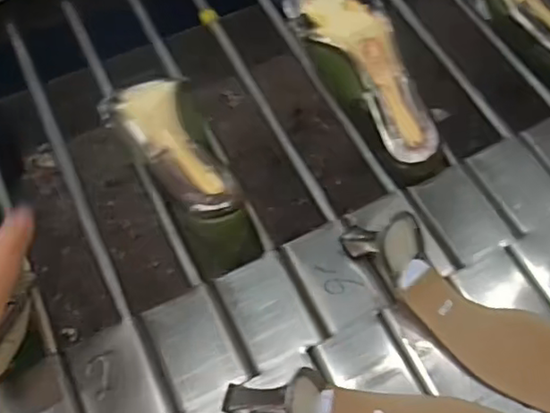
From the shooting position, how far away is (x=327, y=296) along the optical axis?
1.704ft

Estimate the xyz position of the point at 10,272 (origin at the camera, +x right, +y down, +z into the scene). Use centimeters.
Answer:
(-15.6, 4.2, 41.2)

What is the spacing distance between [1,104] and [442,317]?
64.2 centimetres

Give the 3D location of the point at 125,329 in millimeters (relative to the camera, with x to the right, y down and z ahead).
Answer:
(-119, 101, 532)

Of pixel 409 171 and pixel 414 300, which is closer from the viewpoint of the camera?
pixel 414 300

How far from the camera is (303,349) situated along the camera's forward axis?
19.72 inches

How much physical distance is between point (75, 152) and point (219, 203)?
407mm

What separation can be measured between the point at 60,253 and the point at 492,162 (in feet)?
1.785

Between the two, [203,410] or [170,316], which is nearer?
[203,410]

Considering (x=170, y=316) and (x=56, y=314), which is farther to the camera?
(x=56, y=314)

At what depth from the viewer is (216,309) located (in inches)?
20.95

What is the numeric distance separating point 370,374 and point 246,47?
23.70 inches

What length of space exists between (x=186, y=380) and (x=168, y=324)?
0.052 meters

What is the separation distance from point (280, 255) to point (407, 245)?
0.118 metres

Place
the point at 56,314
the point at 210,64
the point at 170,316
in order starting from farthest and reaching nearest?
1. the point at 210,64
2. the point at 56,314
3. the point at 170,316

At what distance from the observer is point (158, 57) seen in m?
0.718

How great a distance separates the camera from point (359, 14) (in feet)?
1.949

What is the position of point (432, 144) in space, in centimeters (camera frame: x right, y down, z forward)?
(14.5, -5.7, 56.8)

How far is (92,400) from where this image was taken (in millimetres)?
506

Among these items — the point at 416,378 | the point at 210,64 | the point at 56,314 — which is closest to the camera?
the point at 416,378

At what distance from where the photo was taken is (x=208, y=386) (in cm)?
49.4

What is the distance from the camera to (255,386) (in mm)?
488

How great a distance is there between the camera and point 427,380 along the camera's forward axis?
470mm
